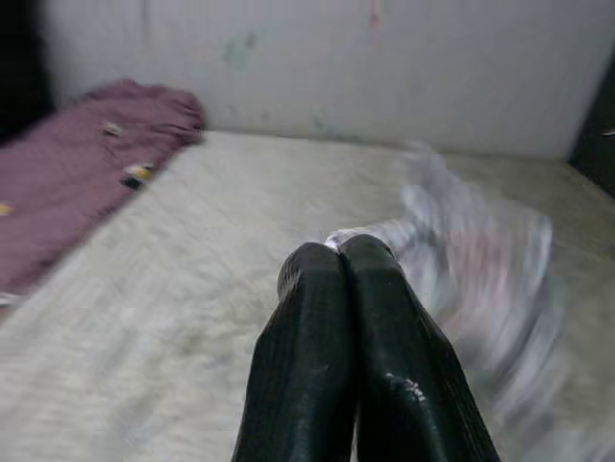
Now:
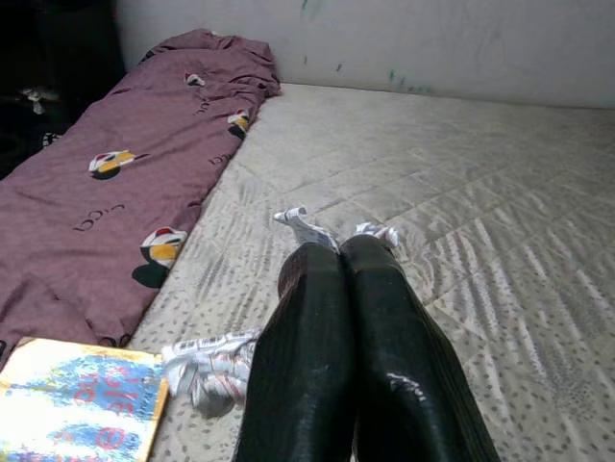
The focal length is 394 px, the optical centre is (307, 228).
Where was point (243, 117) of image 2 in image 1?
[145, 168]
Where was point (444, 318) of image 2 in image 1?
hidden
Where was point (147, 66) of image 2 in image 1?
[61, 115]
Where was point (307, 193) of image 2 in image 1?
[177, 251]
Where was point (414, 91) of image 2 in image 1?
[342, 140]
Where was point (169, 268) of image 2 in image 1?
out of view
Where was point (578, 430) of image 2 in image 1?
out of view
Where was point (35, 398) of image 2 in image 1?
out of view
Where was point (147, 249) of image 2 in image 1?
out of view
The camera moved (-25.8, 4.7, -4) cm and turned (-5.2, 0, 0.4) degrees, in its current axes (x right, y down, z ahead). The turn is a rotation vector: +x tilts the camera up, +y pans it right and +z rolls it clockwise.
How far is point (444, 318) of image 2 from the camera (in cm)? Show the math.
Same point in image 1: hidden, so can't triangulate
Depth ≈ 57.4 cm
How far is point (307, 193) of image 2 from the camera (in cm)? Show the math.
Same point in image 1: (177, 251)
Lens distortion: small
Without the rotation = (177, 251) rotated by (5.2, 0, -0.4) degrees = (177, 216)
Parallax in x = 177 - 307 = -130 px
Pixels from centre = 177 - 307 = -130 px
Depth = (focal length · move right - pixels from centre · move ahead) / parallax = (394 · (-25.8) - (-130) · (-4)) / (-130) = (-10165.2 - 520) / (-130) = -10685.2 / (-130) = 82.2 cm
